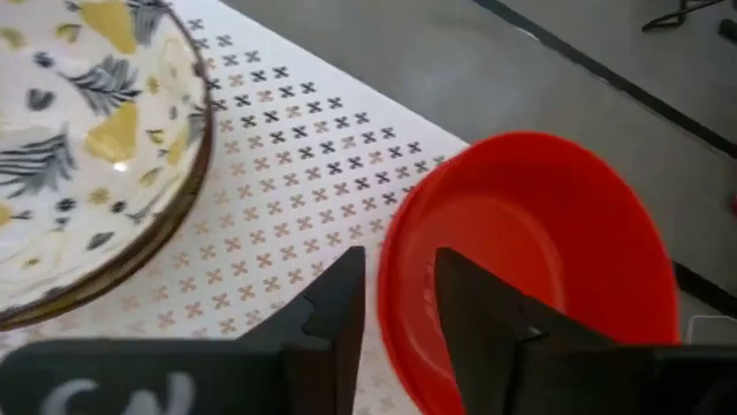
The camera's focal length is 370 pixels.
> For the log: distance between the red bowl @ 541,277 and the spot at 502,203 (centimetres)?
around 4.4 cm
